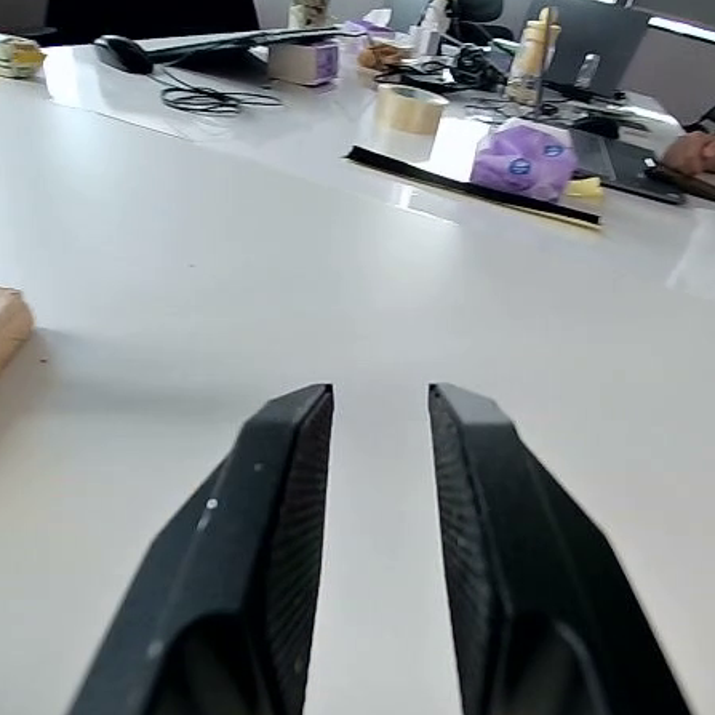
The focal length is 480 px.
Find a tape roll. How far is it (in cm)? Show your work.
Location: (410, 111)
Edges: (377, 103), (441, 116)
Size in pixels = √((441 − 377)² + (116 − 103)²) = 65 px
True size ≈ 10.2 cm
Distance from the camera = focal length × true size ÷ size in pixels = 480 × 10.2 ÷ 65 = 75.3 cm
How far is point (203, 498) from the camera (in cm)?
6.5
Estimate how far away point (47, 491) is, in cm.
19.6
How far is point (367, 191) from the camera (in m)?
0.540
